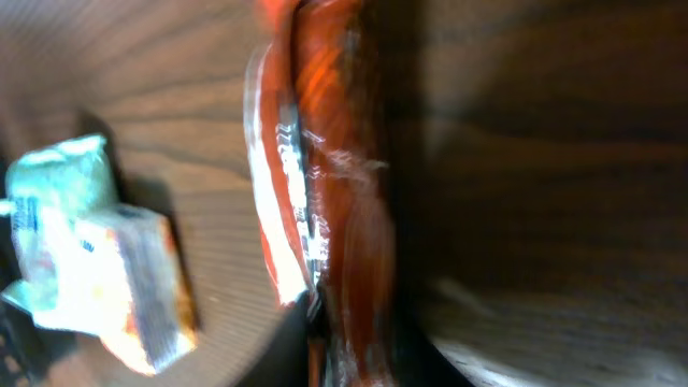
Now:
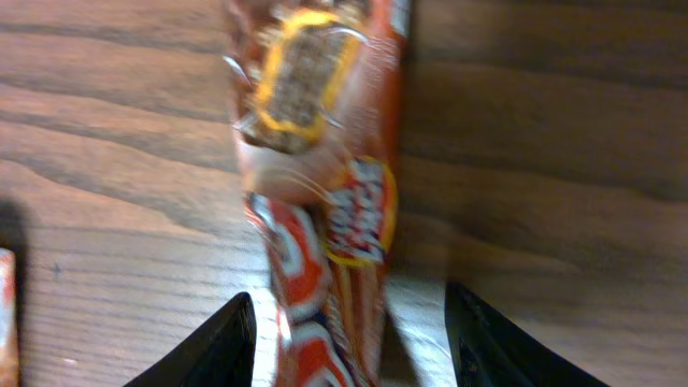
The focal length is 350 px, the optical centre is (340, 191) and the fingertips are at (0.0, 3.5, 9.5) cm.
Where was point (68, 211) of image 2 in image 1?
[185, 181]
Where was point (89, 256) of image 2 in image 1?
[205, 215]
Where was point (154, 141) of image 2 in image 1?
[214, 110]
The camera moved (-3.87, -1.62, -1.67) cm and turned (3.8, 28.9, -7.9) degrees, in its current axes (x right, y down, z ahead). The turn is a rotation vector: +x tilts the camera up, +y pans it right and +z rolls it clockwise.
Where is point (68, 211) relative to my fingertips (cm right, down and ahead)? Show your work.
Same point in image 1: (185, 181)
Lens distortion: small
Corrected for the turn = (185, 181) rotated by (-3.8, -28.9, 7.9) degrees = (-116, 157)
Shift in x = -116 - 68 = -184 px
Pixels from centre = -116 - 340 = -456 px
Depth = (focal length * move right - pixels from centre * move ahead) / shift = (350 * (-3.87) - (-456) * (-1.67)) / (-184) = (-1354.5 - 761.52) / (-184) = -2116.02 / (-184) = 11.5 cm
Right of the camera ≈ -9.1 cm
Down from the camera ≈ 0.6 cm
Offset = (right, down, depth) - fingertips = (-9.1, 0.6, 11.5) - (0.0, 3.5, 9.5) = (-9.1, -2.9, 2.0) cm
Is that point where the fingertips would close? no
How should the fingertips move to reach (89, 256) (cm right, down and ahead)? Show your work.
Same point in image 1: (205, 215)
Lens distortion: small
Corrected for the turn = (205, 215) rotated by (-3.8, -28.9, 7.9) degrees = (-84, 212)
Shift in x = -84 - 89 = -173 px
Pixels from centre = -84 - 340 = -424 px
Depth = (focal length * move right - pixels from centre * move ahead) / shift = (350 * (-3.87) - (-424) * (-1.67)) / (-173) = (-1354.5 - 708.08) / (-173) = -2062.58 / (-173) = 11.9 cm
Right of the camera = (x - centre x) * depth / focal length = (89 - 340) * 11.9 / 350 = -8.5 cm
Down from the camera = (y - centre y) * depth / focal length = (256 - 191) * 11.9 / 350 = 2.2 cm
Offset = (right, down, depth) - fingertips = (-8.5, 2.2, 11.9) - (0.0, 3.5, 9.5) = (-8.5, -1.3, 2.4) cm
Is that point where the fingertips would close? no
